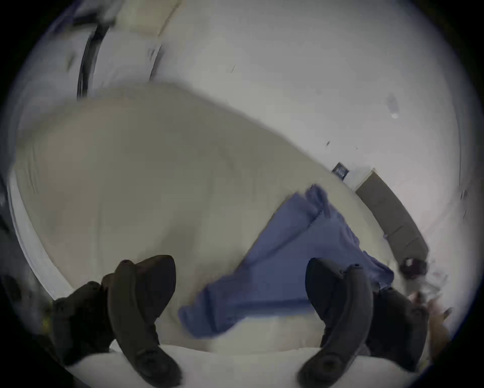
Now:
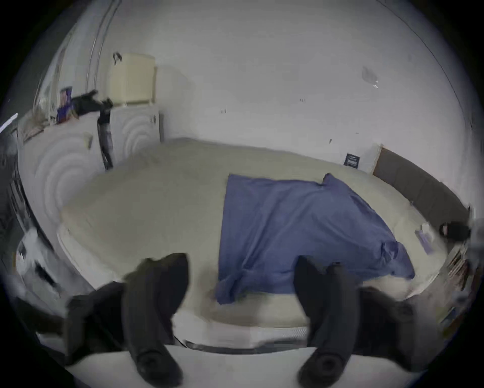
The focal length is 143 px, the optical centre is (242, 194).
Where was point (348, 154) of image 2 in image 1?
[339, 164]
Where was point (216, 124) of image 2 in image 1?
[217, 78]
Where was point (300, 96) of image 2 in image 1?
[319, 87]
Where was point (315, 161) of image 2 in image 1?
[307, 157]
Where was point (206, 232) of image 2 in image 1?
[158, 209]
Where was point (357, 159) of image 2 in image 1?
[346, 172]
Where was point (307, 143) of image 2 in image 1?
[305, 135]
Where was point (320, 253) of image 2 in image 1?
[302, 274]
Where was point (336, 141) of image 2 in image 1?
[333, 146]
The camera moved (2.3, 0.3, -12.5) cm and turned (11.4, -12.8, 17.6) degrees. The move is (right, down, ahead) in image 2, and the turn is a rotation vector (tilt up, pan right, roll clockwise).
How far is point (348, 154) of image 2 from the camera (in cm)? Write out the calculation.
Match in image 1: (339, 164)
Lens distortion: too large to triangulate
Estimated depth ≈ 110.3 cm
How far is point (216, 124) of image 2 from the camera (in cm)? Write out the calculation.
Match in image 1: (217, 78)
Lens distortion: too large to triangulate
Estimated depth ≈ 114.8 cm
